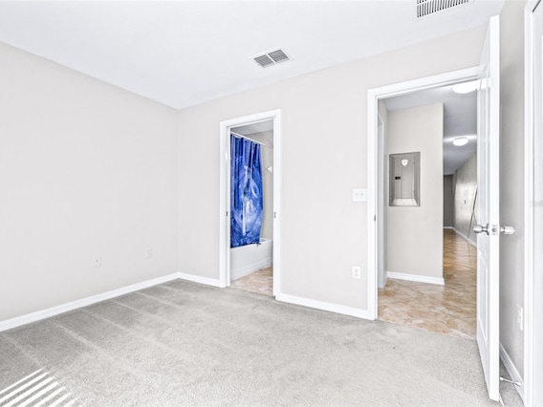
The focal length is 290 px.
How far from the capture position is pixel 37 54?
2488 millimetres

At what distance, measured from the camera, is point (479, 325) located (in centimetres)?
206

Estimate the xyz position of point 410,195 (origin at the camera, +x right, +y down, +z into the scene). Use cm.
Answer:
(190, -11, 409)

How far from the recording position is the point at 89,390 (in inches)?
61.3

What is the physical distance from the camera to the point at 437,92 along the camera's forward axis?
11.7ft

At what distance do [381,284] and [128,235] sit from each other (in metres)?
3.10

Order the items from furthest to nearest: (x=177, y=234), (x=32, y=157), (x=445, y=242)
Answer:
(x=445, y=242)
(x=177, y=234)
(x=32, y=157)

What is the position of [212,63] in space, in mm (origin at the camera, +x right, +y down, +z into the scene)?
(-559, -1320, 2727)

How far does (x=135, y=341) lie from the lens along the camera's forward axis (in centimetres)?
212

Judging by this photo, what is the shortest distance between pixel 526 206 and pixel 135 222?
3455 mm

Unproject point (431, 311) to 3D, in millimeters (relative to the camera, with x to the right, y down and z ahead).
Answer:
(1503, 1023, 2825)

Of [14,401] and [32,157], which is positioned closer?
[14,401]

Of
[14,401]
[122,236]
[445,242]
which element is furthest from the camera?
[445,242]

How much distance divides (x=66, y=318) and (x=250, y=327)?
166 cm

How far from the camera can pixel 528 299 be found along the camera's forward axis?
147 cm

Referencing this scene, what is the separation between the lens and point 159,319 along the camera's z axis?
2.53 meters

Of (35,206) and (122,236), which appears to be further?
(122,236)

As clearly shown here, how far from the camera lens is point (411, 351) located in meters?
2.07

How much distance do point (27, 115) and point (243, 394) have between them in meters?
2.80

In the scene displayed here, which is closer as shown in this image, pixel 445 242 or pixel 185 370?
pixel 185 370

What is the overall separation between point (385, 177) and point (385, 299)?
1.68 meters

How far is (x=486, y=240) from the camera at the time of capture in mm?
1745

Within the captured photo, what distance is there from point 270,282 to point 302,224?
118 centimetres
